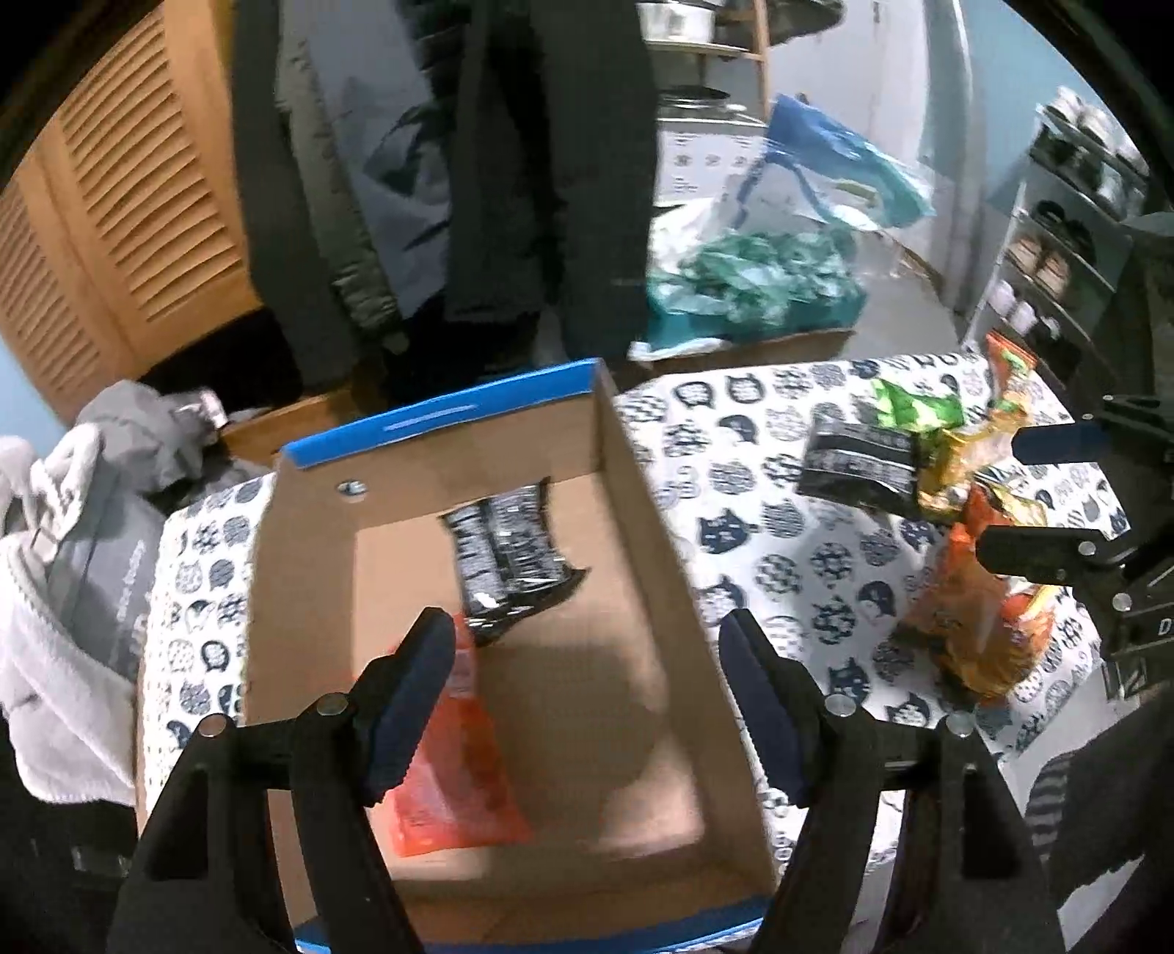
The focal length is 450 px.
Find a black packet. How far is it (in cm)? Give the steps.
Pixel: (511, 571)
Endpoints: (486, 498), (533, 613)
Size in the image = √((533 − 486)² + (613 − 498)²) = 124 px
Physical size ≈ 8.6 cm
Distance = focal length × physical size ÷ size in the image = 450 × 8.6 ÷ 124 = 31.2 cm
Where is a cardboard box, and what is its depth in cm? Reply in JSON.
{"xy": [605, 697], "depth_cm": 26.1}
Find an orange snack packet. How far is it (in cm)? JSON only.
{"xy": [454, 800], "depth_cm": 19.8}
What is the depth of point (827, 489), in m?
0.325
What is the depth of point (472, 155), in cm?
40.8
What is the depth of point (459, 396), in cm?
26.6
